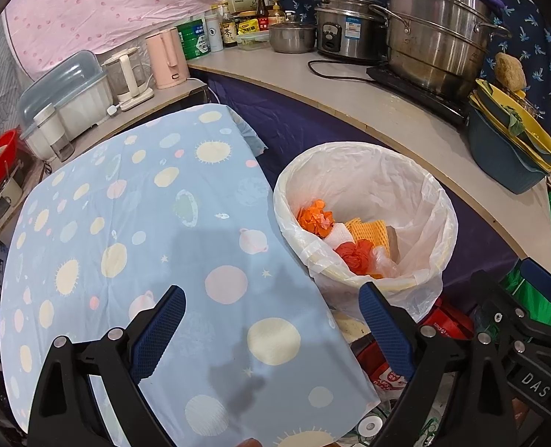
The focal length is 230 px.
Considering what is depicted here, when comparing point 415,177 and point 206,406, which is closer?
point 206,406

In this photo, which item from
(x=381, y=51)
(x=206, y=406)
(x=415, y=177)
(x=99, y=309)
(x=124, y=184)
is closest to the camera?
(x=206, y=406)

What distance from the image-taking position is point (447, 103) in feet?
1.165

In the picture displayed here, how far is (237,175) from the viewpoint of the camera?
13.60 inches

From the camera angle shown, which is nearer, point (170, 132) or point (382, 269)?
point (382, 269)

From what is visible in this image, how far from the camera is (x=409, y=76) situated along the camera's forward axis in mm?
391

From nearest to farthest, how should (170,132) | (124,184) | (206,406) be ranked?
(206,406) → (124,184) → (170,132)

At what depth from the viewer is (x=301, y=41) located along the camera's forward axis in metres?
0.627

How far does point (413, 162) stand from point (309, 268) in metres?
0.247

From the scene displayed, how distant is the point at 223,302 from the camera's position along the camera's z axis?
23.5cm

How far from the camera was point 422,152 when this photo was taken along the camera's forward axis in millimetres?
312

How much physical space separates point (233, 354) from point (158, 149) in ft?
1.266

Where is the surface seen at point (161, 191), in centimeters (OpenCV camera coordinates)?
(-18.2, -5.1, 32.9)

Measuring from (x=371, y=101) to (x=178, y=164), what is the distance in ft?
1.371

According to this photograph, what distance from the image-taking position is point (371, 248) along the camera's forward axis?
35.7cm

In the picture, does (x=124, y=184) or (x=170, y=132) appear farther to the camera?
(x=170, y=132)

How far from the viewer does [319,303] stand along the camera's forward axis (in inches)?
9.31

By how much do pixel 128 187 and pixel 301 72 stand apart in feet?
1.692

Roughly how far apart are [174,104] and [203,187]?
0.530m

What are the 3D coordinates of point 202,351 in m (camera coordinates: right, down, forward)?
(-0.075, 0.135, 0.202)

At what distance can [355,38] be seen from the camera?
505mm

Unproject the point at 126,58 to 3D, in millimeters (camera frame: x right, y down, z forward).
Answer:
(-493, -550, 482)

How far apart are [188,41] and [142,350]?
1.069 metres
